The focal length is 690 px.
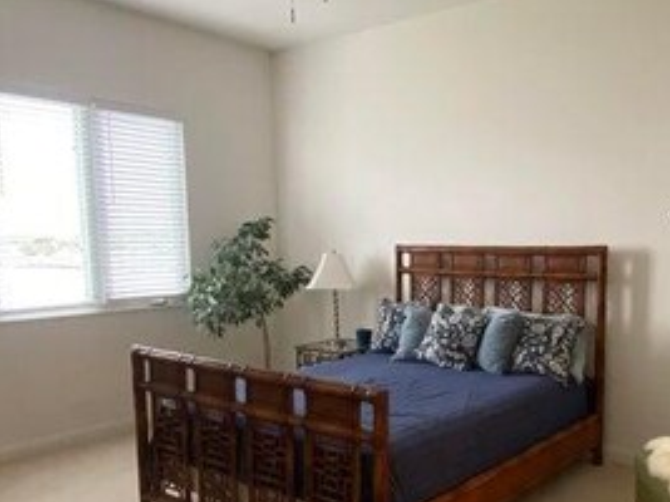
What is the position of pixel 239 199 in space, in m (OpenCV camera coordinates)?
(-0.71, -0.39, 5.82)

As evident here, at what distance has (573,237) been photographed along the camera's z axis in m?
4.05

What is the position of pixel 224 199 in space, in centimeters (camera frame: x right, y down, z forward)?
(-82, -38, 571)

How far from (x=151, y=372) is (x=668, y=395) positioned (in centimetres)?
277

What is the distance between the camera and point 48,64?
186 inches

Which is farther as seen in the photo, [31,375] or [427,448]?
[31,375]

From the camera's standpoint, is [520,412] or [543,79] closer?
[520,412]

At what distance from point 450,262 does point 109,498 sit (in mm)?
2468

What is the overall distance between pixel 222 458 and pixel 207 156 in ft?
9.88

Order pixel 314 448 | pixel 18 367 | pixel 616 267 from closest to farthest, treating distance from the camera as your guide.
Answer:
pixel 314 448 → pixel 616 267 → pixel 18 367

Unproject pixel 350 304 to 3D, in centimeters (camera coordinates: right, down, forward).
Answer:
(16, 44, 547)

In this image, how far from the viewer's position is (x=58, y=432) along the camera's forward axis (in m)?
4.72

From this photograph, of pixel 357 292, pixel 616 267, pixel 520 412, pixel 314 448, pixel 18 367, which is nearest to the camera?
pixel 314 448

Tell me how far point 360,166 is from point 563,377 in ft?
7.87

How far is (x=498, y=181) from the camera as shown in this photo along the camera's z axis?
4.43m

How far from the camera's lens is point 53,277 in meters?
4.81

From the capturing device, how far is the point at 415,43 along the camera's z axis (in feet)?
16.1

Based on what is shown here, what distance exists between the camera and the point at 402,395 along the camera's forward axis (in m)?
3.29

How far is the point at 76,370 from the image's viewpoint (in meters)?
4.82

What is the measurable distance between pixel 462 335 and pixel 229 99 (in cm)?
287

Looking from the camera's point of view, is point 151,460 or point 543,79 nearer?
point 151,460

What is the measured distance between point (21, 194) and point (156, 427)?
2.02m

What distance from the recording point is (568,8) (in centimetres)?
406
